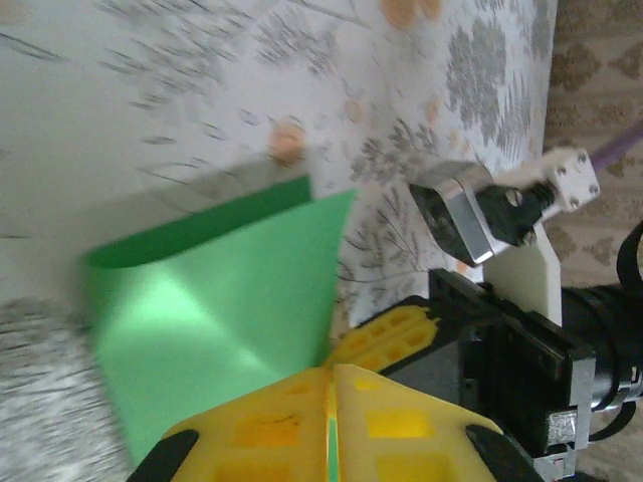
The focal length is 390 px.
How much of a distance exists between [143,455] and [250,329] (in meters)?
0.051

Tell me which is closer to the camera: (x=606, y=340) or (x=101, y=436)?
(x=101, y=436)

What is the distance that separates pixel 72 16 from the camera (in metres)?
0.088

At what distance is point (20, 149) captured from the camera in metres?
0.083

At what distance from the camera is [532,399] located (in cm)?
15.1

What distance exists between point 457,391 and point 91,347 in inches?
5.40

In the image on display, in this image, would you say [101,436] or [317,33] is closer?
[101,436]

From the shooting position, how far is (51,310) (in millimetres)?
92

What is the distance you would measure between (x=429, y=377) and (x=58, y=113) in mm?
152

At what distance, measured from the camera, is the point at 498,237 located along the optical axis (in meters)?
0.160

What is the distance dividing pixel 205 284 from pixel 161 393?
0.035 m

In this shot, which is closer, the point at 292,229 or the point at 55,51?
the point at 55,51

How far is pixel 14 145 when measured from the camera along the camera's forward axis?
83mm

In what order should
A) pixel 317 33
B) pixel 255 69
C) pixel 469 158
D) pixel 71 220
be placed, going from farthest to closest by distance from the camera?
1. pixel 469 158
2. pixel 317 33
3. pixel 255 69
4. pixel 71 220

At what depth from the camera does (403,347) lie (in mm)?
170

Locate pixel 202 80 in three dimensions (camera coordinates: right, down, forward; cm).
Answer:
(-3.7, -4.8, 11.6)

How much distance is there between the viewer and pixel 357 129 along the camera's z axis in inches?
7.29

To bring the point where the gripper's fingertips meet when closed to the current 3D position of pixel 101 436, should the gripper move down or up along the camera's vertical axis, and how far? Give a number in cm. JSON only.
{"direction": "down", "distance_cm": 1.9}

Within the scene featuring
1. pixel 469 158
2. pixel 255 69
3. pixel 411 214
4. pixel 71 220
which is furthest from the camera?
pixel 469 158

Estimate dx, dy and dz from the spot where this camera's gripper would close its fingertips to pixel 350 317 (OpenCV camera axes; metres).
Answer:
(0.011, 0.005, 0.109)

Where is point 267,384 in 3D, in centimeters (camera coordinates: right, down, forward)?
(-2.3, 5.8, 15.8)

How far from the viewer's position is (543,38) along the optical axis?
1.632 feet

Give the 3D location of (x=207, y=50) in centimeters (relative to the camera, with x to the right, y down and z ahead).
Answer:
(-3.5, -5.7, 11.6)

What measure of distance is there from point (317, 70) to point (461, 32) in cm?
17.2

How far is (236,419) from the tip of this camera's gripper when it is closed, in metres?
0.031

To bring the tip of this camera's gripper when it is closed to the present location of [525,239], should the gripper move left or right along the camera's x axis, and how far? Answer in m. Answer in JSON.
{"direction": "right", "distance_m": 0.076}

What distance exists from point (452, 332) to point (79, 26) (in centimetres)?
15.9
